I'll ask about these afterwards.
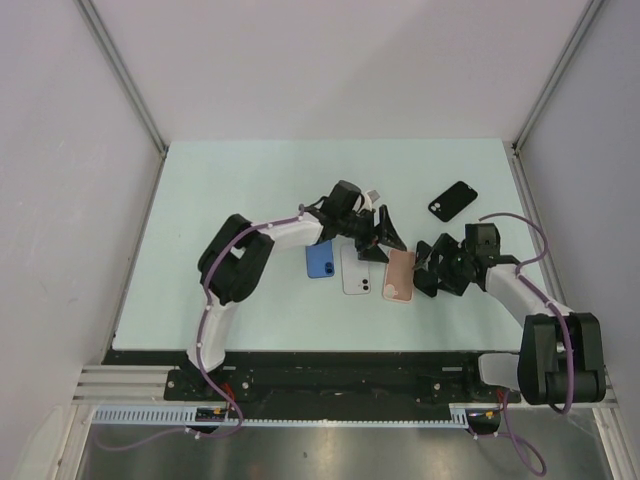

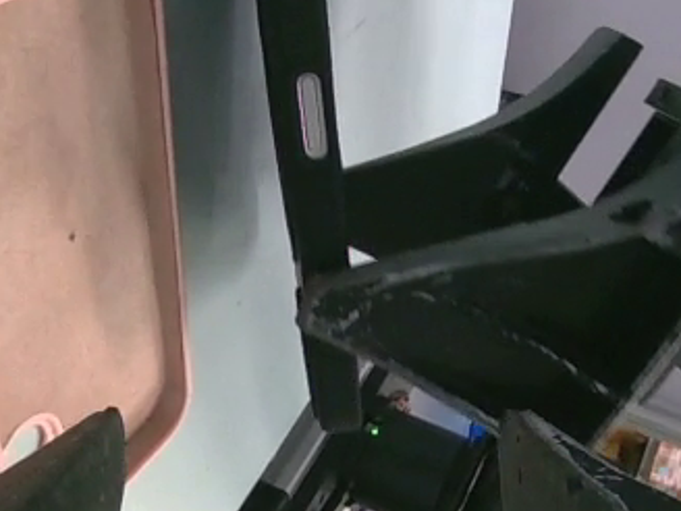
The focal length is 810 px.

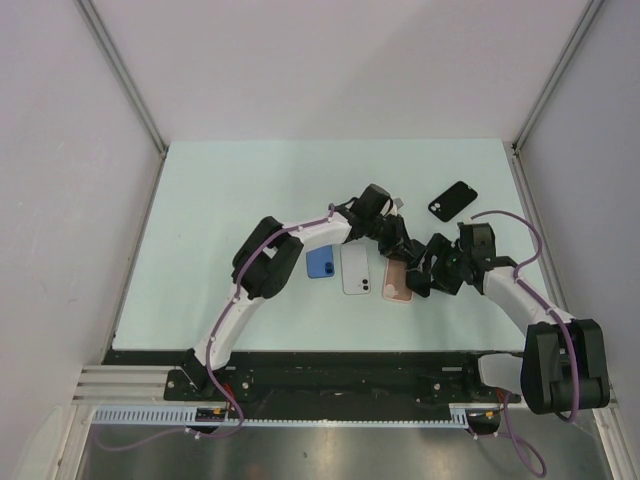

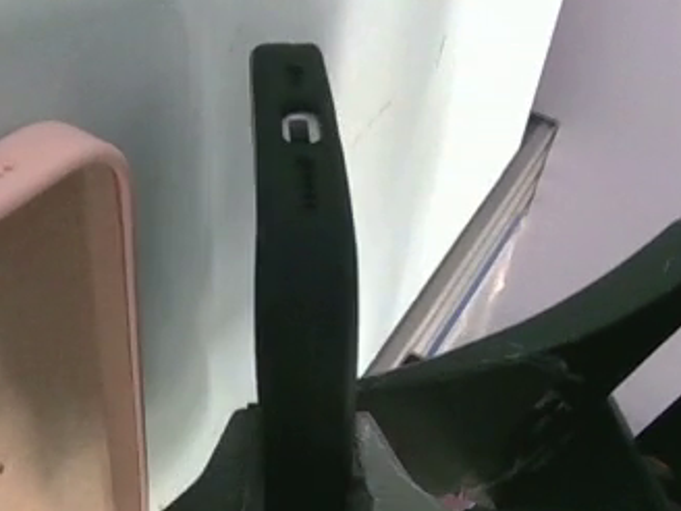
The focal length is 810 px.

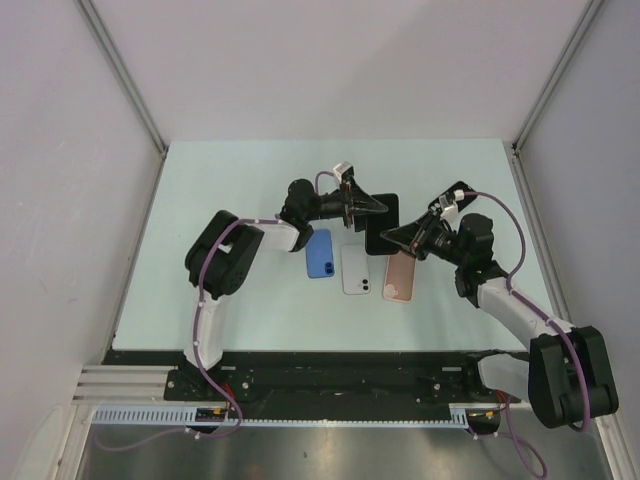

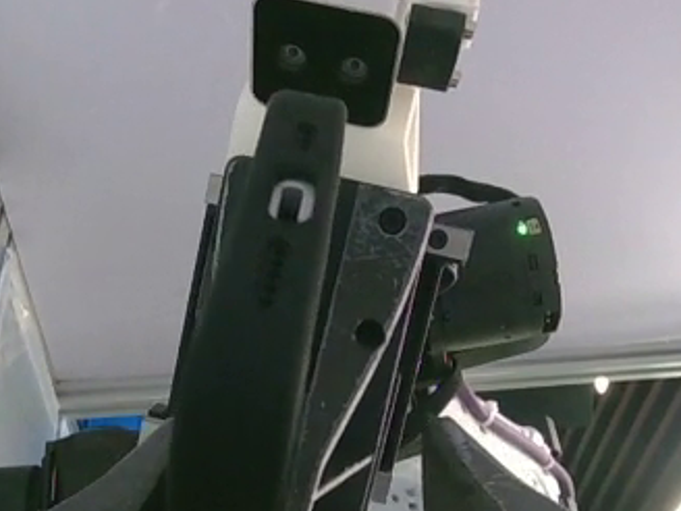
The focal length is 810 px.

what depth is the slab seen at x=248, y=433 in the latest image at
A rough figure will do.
10 centimetres
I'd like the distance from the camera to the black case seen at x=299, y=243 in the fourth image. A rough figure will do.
11 centimetres
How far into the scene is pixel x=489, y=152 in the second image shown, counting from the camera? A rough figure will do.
26 centimetres
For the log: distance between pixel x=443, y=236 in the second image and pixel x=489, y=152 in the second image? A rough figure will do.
3 centimetres
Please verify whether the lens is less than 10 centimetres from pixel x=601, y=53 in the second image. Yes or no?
no
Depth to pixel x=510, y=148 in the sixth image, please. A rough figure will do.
76 centimetres
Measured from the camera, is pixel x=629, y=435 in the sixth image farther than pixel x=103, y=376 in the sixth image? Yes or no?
yes
